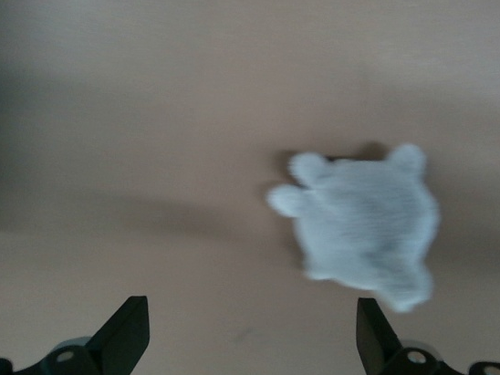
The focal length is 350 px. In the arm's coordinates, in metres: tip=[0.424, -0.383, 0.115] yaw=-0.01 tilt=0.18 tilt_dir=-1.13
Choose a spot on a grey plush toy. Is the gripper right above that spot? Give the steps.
Grey plush toy: at (364, 214)
Where the gripper would land: (249, 225)
Error right in the picture ≈ 0.088 m
Error up in the picture ≈ 0.011 m
Picture right, in the arm's axes = (cos(yaw), sin(yaw)) = (cos(-0.01), sin(-0.01)) = (1.000, -0.010)
Picture up, in the arm's axes = (-sin(yaw), cos(yaw)) = (0.010, 1.000)
Move = error right × picture right + error up × picture up = 0.088 × (1.000, -0.010) + 0.011 × (0.010, 1.000) = (0.088, 0.010) m
Target = tip + move = (0.424, -0.383) + (0.088, 0.010) = (0.512, -0.373) m
Length of the move = √(0.088² + 0.010²) = 0.089 m
Lined up (within 0.02 m)? 0.089 ≥ 0.02, so no
